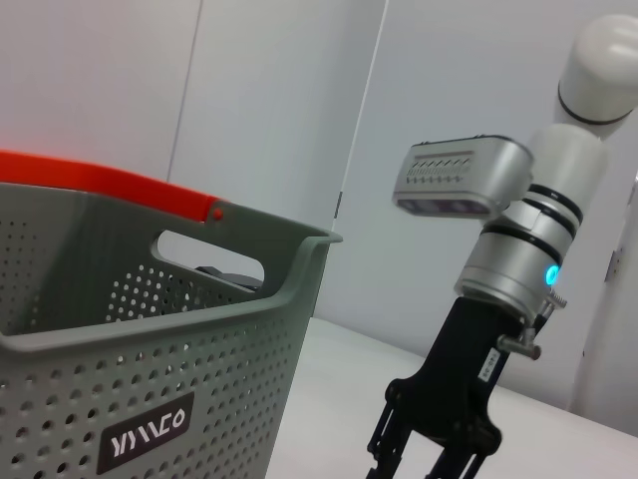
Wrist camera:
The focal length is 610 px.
Operator: Range to pixel (128,241)? A rough figure will do. Don't use digits.
Robot: five hundred eighteen millimetres
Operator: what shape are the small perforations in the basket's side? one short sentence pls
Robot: They are small and round.
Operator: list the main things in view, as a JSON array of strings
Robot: ["basket", "robot arm", "gripper", "camera-like module on the arm", "white surface", "pale wall panels"]
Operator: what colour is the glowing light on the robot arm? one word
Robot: Blue
